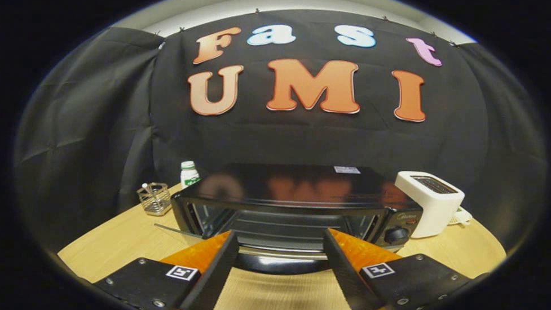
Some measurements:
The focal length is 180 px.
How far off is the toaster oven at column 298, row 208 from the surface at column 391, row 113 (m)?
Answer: 0.63 metres
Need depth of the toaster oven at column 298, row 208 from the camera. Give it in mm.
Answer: 215 millimetres
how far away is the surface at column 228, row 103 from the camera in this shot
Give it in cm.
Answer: 75 centimetres
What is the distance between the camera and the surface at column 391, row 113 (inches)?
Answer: 24 inches
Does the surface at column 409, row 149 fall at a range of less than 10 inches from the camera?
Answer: no
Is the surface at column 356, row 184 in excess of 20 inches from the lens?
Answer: no
